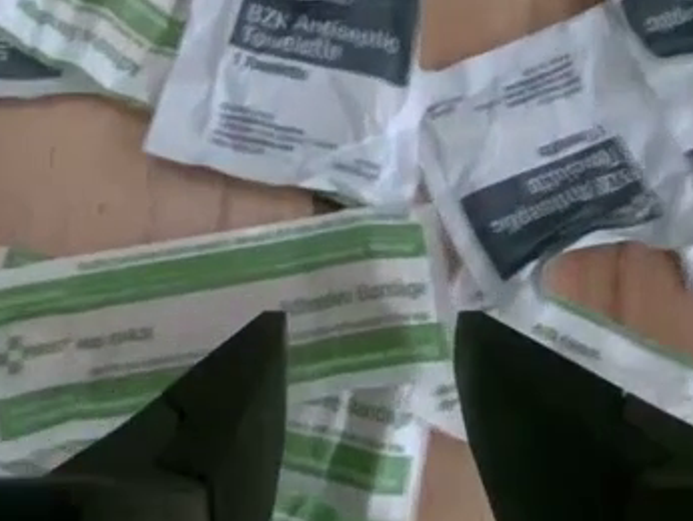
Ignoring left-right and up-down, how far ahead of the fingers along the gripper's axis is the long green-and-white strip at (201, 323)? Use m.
Around 0.008 m to go.
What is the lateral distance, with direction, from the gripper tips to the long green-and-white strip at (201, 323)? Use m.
Around 0.032 m to the left.
